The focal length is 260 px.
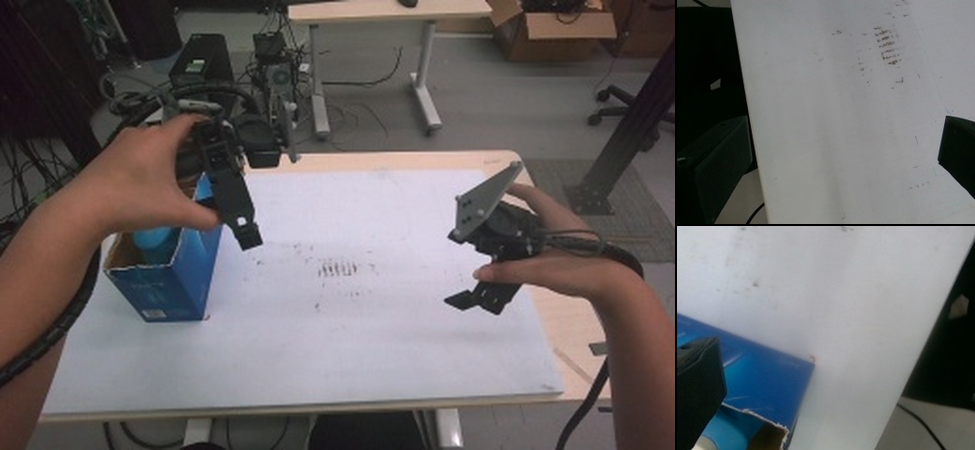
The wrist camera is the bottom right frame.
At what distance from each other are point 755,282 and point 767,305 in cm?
3.6

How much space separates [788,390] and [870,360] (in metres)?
0.143

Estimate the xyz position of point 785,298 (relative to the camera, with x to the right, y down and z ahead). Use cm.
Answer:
(-5.8, -5.7, 37.2)

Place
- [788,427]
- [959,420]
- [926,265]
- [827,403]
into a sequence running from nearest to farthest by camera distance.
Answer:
[788,427] → [926,265] → [827,403] → [959,420]

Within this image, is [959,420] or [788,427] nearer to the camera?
[788,427]

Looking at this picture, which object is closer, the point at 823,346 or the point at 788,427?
the point at 788,427

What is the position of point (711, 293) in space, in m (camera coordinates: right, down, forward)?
(-0.168, -0.065, 0.379)

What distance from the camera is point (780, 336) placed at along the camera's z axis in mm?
389

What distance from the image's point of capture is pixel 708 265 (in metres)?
0.367

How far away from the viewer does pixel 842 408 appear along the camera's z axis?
0.414 metres

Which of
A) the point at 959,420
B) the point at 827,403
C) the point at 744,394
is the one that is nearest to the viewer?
the point at 744,394

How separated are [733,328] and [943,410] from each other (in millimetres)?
1015

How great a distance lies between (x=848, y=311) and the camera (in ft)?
1.214

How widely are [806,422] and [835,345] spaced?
5.53 inches

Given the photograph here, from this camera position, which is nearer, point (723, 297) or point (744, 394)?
point (744, 394)

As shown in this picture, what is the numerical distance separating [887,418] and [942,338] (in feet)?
0.927

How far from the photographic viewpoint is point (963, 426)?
1116 millimetres

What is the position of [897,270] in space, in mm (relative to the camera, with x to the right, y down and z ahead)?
(97, -90, 349)

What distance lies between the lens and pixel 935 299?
35.6 centimetres

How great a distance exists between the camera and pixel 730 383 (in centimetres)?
27.2

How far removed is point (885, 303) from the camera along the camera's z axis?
363 mm

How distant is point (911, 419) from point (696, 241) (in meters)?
1.078

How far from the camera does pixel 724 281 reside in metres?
0.372
